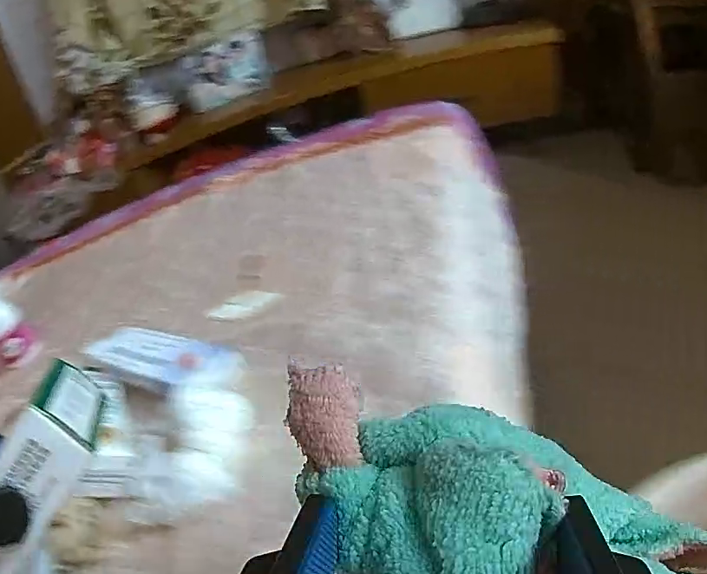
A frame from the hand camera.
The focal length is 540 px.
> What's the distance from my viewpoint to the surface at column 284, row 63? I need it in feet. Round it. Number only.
5
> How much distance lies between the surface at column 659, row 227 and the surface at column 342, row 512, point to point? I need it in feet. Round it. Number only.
4
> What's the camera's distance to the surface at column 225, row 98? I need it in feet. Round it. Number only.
5
